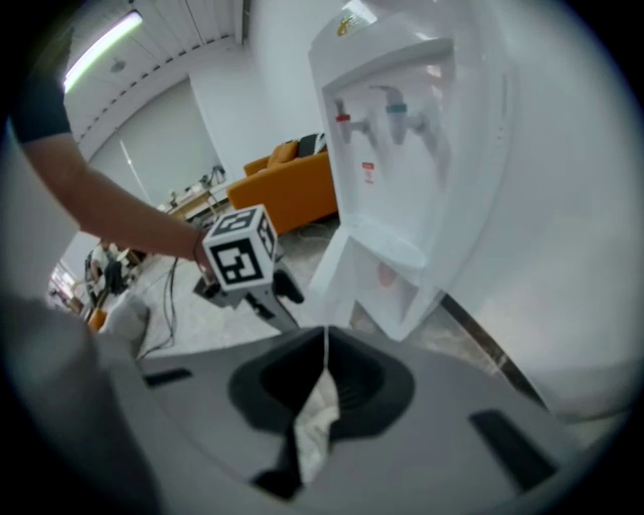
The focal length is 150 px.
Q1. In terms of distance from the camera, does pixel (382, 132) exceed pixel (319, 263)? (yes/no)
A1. No

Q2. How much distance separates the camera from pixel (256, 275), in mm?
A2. 162 mm

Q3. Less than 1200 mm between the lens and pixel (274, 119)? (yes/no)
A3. No

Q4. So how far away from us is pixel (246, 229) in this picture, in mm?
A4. 143 mm

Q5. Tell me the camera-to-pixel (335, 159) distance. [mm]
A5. 303 mm

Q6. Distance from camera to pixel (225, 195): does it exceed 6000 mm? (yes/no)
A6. No

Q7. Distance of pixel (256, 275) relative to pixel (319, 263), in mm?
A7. 768 mm

